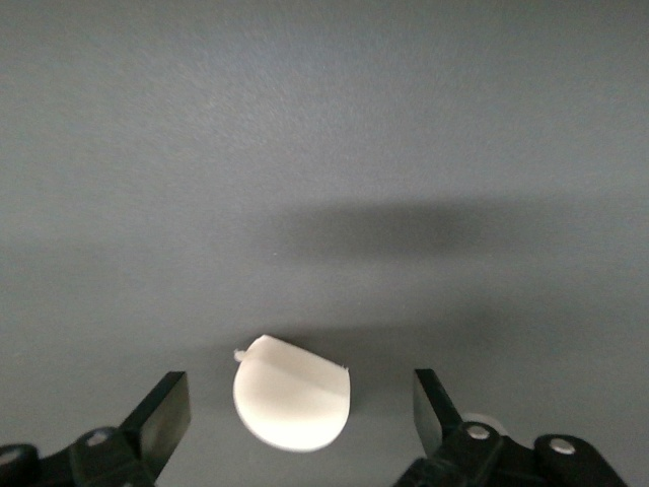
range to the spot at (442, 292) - 8.6 inches
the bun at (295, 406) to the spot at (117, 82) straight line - 7.5 inches
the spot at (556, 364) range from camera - 8.8 inches
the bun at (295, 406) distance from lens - 7.9 inches
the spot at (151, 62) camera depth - 7.9 inches
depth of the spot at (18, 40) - 7.9 inches
